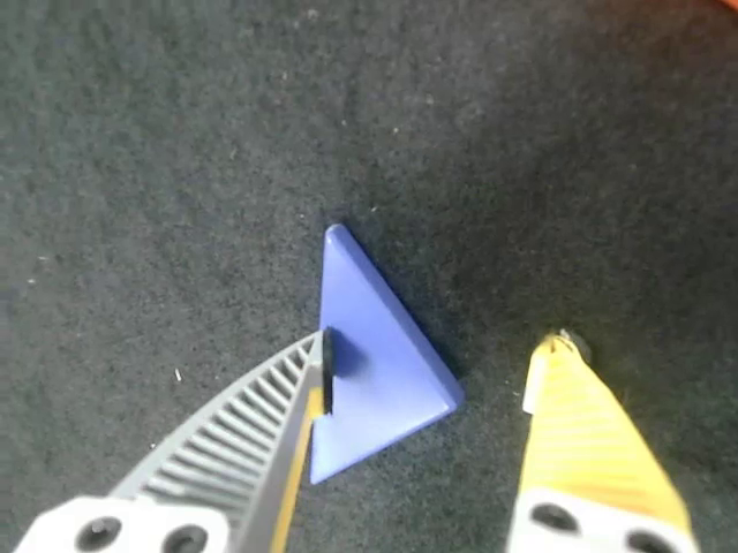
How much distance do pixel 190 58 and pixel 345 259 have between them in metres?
0.055

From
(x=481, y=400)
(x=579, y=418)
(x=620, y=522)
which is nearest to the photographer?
(x=620, y=522)

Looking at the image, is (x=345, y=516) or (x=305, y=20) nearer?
(x=305, y=20)

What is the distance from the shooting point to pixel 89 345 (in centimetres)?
14.0

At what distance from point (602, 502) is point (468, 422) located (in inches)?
1.89

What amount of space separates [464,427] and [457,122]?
0.230 feet

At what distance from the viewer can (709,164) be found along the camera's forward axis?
99 millimetres

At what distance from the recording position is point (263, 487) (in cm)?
8.1

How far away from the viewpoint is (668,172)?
0.101 metres

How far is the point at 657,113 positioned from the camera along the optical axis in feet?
0.324

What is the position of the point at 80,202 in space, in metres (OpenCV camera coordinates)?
(-0.068, -0.017, 0.129)

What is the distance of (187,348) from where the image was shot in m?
0.134

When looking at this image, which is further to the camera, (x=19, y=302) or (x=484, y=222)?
(x=19, y=302)

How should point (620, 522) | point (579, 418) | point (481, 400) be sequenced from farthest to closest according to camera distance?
point (481, 400), point (579, 418), point (620, 522)

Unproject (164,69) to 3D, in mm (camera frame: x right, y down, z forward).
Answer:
(-42, -44, 115)

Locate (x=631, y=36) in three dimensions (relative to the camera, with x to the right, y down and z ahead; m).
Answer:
(0.050, -0.043, 0.096)

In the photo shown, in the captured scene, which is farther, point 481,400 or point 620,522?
point 481,400

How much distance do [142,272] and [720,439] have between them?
0.138m

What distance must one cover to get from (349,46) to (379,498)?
0.353ft

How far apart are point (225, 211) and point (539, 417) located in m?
0.080

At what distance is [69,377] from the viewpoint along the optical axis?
145 millimetres

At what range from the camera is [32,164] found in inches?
5.07

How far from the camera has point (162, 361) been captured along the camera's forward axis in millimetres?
137
